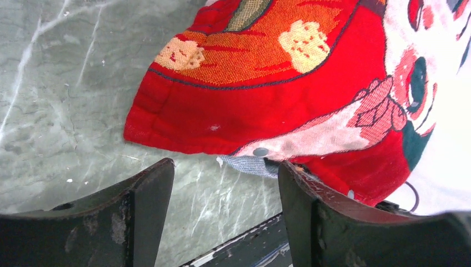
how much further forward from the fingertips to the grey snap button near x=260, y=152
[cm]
~4.2 centimeters
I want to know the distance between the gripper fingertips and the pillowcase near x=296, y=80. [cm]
~7.1 centimeters
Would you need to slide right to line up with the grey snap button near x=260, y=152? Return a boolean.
true
